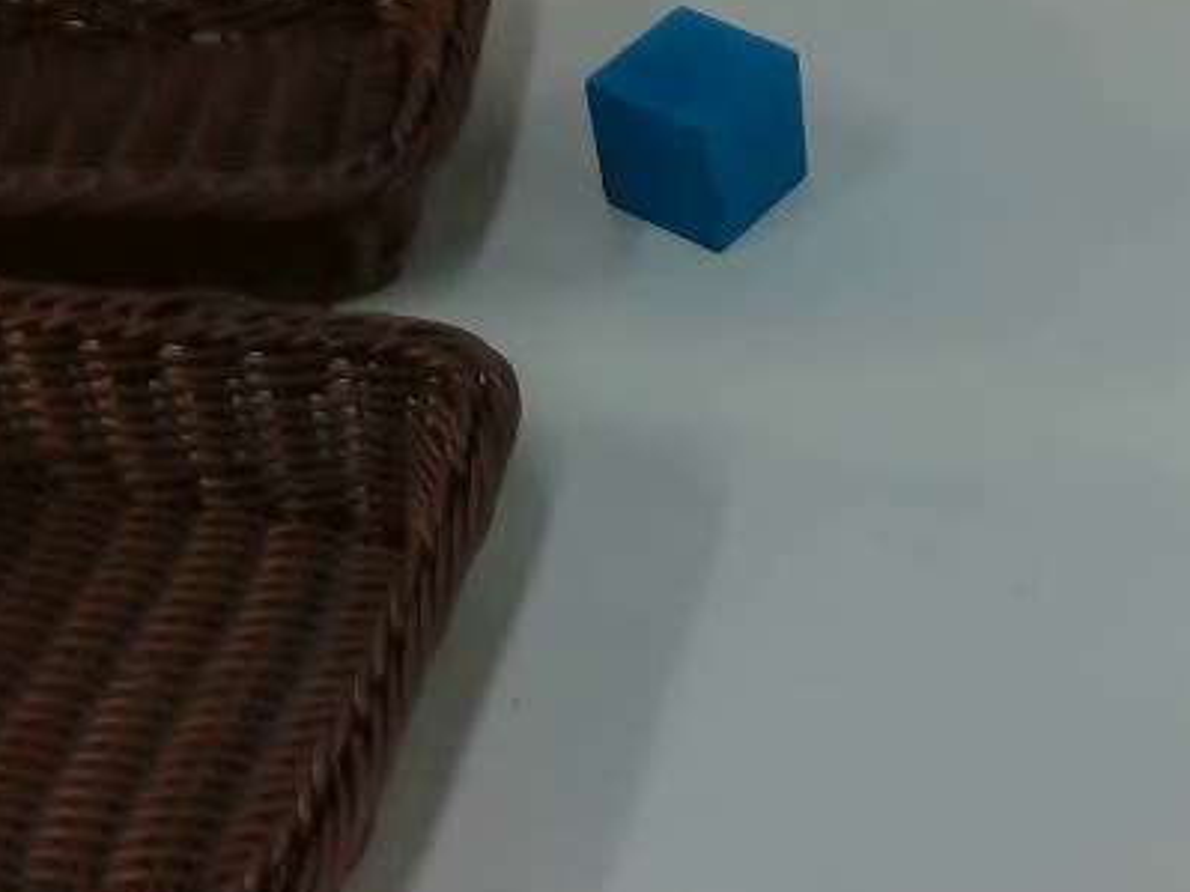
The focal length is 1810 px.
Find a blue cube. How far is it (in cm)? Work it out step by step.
Position in the image: (696, 126)
Endpoints: (588, 77), (806, 173)
Apparent size = sqrt((806 - 588)^2 + (173 - 77)^2) = 238 px
Actual size ≈ 7.8 cm
Distance from the camera = focal length * actual size / apparent size = 1810 * 7.8 / 238 = 59.3 cm
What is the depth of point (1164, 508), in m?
0.51
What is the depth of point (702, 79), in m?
0.56
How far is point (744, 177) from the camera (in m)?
0.58
